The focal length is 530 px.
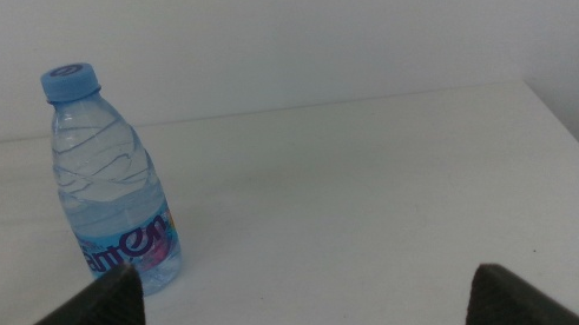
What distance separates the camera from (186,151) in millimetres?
585

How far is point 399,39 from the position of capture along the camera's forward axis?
59.7 cm

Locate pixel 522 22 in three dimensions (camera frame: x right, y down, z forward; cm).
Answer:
(25.0, -15.0, 58.5)

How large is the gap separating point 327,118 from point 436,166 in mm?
165

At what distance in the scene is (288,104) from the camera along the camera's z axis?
64.1 centimetres

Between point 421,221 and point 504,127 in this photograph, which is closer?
point 421,221

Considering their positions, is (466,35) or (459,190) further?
(466,35)

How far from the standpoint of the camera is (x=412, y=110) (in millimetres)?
601

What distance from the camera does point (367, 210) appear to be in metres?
0.438

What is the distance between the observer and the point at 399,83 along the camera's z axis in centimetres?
62.5

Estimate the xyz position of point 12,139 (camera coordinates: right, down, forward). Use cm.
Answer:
(-35.5, -2.9, 67.3)

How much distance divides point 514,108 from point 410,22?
0.142 meters

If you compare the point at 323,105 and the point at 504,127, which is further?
the point at 323,105

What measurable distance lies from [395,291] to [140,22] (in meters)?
0.412

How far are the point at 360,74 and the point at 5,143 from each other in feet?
1.503

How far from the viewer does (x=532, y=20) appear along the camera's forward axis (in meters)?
0.583

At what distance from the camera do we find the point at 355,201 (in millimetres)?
452

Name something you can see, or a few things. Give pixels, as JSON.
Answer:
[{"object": "water bottle", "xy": [112, 186]}]
